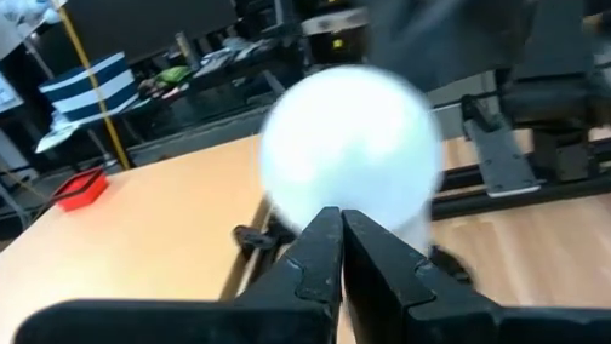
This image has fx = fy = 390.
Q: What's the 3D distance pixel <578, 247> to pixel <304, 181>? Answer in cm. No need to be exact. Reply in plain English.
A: They're about 37 cm apart.
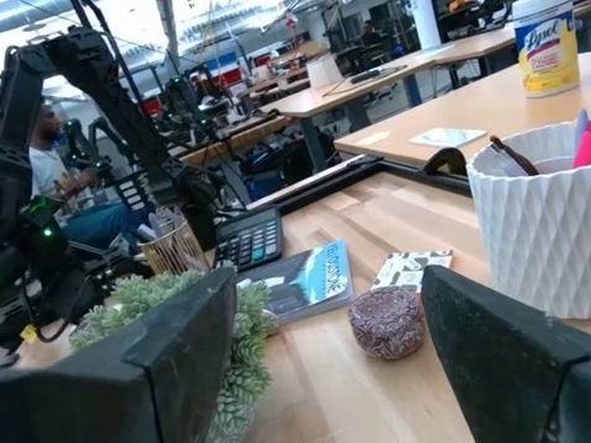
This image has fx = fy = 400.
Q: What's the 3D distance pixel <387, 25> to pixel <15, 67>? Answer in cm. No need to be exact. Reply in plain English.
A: They're about 495 cm apart.
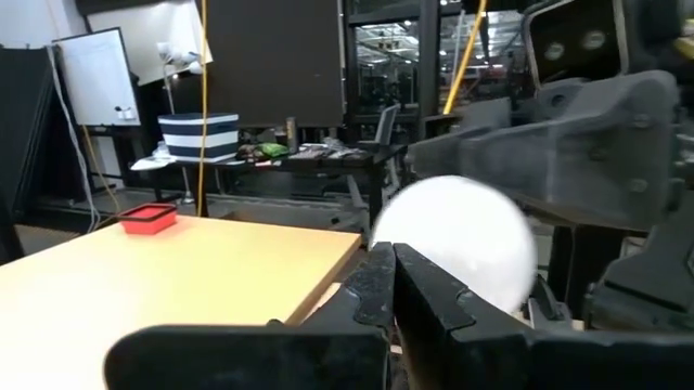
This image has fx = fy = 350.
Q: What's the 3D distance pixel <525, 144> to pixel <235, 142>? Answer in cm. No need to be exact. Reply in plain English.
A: They're about 211 cm apart.
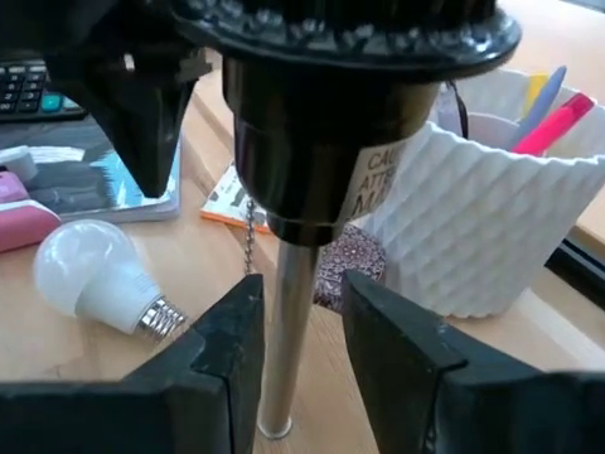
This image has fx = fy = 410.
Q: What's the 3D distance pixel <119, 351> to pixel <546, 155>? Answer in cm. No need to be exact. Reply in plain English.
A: They're about 27 cm apart.
